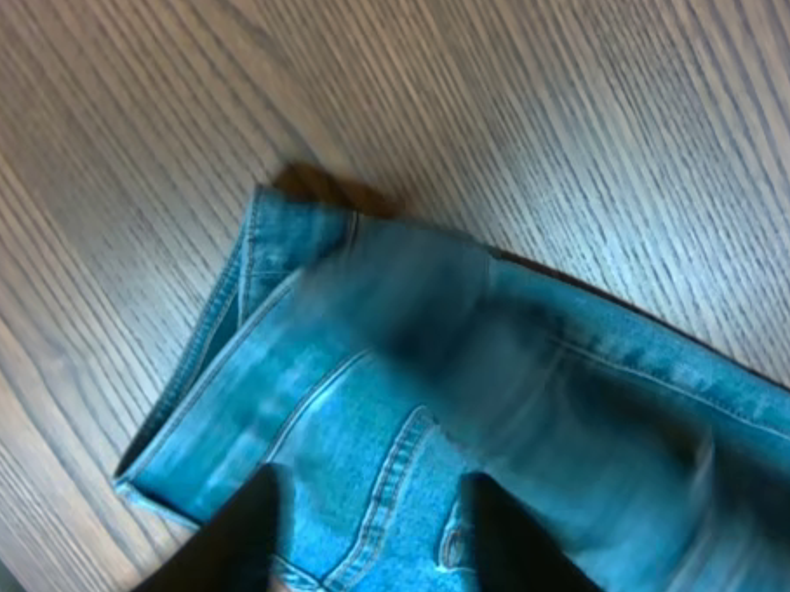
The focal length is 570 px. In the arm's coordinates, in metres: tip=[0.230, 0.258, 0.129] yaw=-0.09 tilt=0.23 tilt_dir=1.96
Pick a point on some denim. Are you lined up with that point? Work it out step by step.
Denim: at (399, 363)
Spot straight below the gripper: (411, 304)
Gap right in the picture ≈ -0.004 m
Gap up in the picture ≈ -0.020 m
Picture right, in the arm's axes = (cos(yaw), sin(yaw)) = (cos(-0.09), sin(-0.09)) = (0.996, -0.090)
Picture up, in the arm's axes = (-sin(yaw), cos(yaw)) = (0.090, 0.996)
Move = gap right × picture right + gap up × picture up = -0.004 × (0.996, -0.090) + (-0.020) × (0.090, 0.996) = (-0.006, -0.020) m
New position = tip + move = (0.230, 0.258) + (-0.006, -0.020) = (0.224, 0.238) m
Length of the move = √((-0.006)² + (-0.020)²) = 0.021 m
Lined up (within 0.02 m)? 0.021 ≥ 0.02, so no
